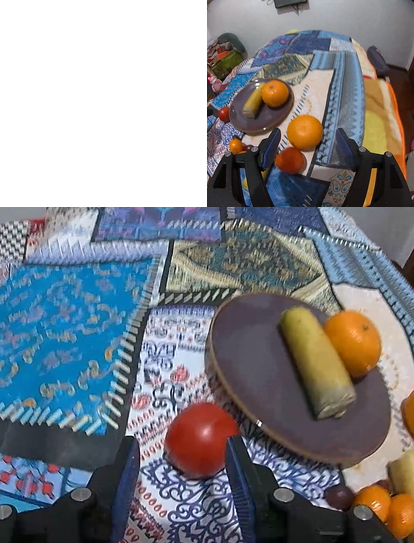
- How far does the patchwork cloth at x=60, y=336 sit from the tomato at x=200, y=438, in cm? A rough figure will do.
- about 17 centimetres
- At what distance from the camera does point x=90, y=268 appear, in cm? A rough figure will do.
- about 33 centimetres
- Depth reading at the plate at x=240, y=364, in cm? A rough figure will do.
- about 22 centimetres
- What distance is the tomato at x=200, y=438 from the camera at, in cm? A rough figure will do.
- about 16 centimetres
